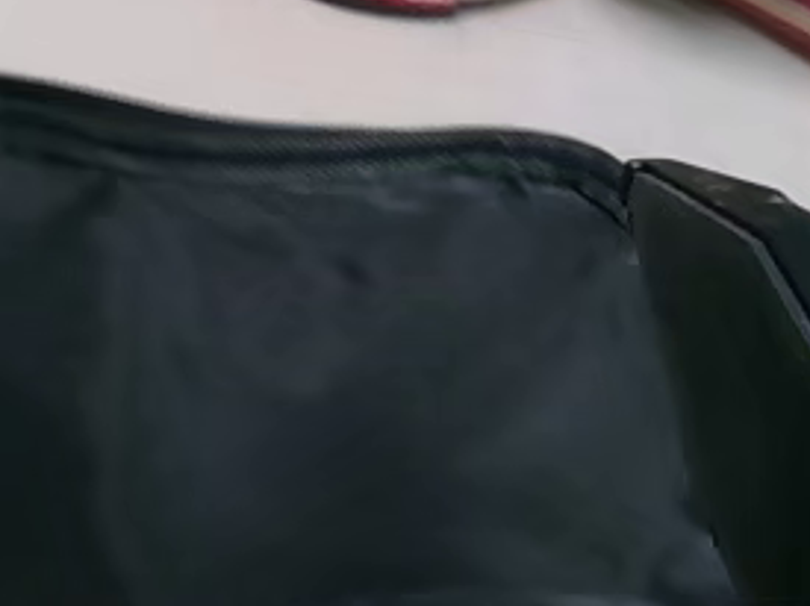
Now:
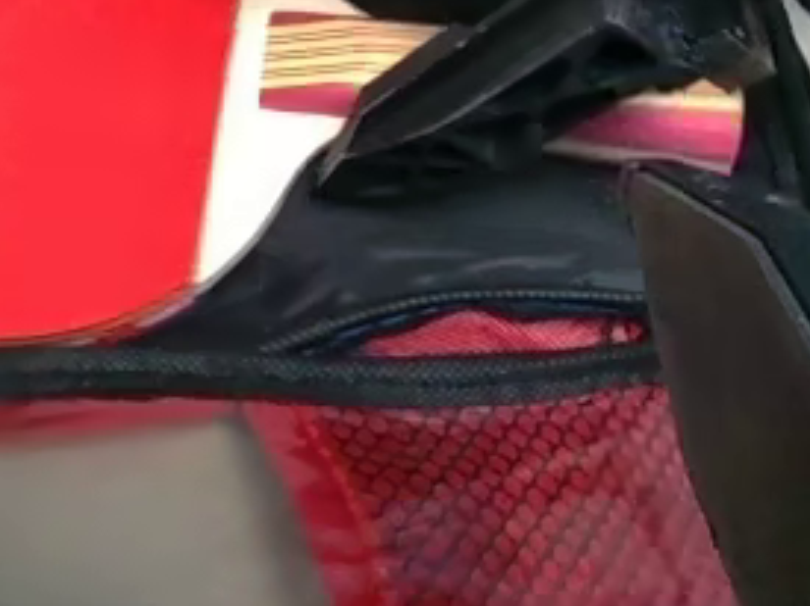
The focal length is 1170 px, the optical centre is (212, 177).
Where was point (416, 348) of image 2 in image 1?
out of view
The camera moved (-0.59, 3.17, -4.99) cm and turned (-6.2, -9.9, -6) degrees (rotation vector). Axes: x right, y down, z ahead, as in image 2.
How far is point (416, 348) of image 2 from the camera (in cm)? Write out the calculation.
Match in image 1: out of view, so can't triangulate
Depth ≈ 22.0 cm
